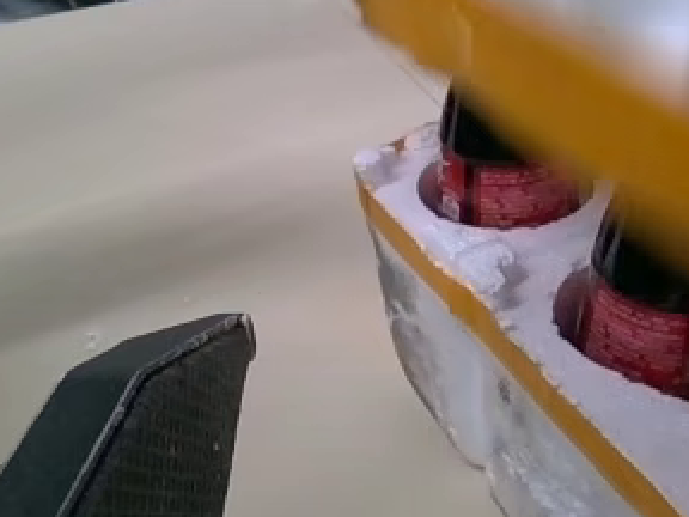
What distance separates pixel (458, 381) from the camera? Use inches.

13.1 in.

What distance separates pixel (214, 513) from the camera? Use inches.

3.5 in.

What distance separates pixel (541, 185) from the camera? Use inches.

12.5 in.

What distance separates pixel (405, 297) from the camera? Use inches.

13.9 in.

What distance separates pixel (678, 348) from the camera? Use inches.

9.7 in.

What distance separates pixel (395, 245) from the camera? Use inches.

13.3 in.

